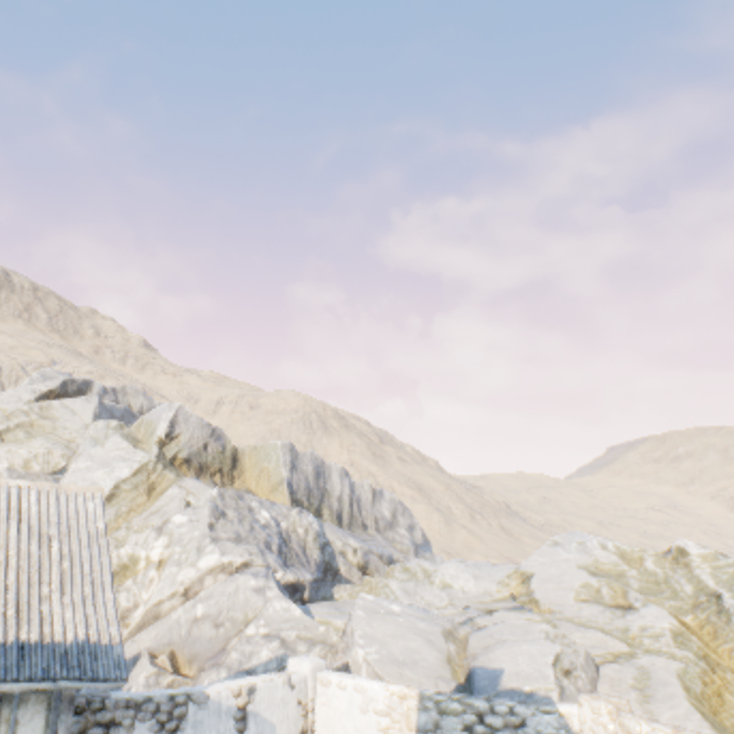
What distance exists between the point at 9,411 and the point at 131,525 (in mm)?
15186

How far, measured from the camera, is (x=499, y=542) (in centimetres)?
7615

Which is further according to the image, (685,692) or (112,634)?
(685,692)

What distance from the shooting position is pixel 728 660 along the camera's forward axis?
61.1 feet

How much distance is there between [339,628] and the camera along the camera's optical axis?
76.9ft

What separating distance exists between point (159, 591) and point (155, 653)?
2.16 metres

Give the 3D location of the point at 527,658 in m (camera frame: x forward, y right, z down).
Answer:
(16.91, 3.25, 6.22)

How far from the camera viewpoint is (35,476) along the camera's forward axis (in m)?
35.3

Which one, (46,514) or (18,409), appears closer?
(46,514)

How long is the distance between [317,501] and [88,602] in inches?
1053

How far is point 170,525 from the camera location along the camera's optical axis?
26849mm

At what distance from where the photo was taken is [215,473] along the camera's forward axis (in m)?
37.2

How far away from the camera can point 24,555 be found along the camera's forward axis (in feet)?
38.5

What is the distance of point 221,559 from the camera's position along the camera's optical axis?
79.5ft

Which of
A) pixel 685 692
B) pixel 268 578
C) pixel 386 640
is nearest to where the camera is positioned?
pixel 685 692

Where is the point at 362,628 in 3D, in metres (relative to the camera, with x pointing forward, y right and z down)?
(19.15, -0.37, 6.65)

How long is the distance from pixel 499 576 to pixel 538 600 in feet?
15.7

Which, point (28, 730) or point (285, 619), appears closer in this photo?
point (28, 730)

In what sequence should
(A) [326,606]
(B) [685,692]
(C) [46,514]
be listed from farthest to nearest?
1. (A) [326,606]
2. (B) [685,692]
3. (C) [46,514]

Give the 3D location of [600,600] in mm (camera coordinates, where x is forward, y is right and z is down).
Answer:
(22329, 6340, 6483)

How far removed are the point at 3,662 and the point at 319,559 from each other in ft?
70.3

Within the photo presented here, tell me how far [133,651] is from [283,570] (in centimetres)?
614

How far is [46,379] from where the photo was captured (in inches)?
1953
